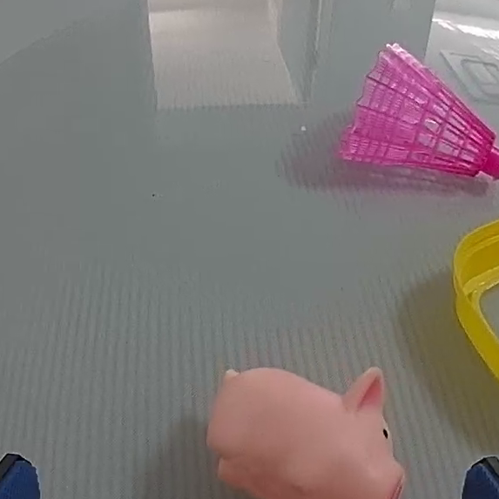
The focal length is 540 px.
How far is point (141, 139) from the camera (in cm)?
22.9
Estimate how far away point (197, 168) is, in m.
0.215
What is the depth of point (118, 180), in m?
0.210
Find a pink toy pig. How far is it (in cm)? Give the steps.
Position in the image: (306, 456)
Edges: (212, 451), (394, 451)
Span in the image = 394 − 212 = 182 px
Physical span ≈ 3.9 cm
Distance from the camera = focal length × physical span ÷ span in the image = 540 × 3.9 ÷ 182 = 11.6 cm
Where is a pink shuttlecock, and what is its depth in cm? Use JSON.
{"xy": [419, 125], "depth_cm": 19.4}
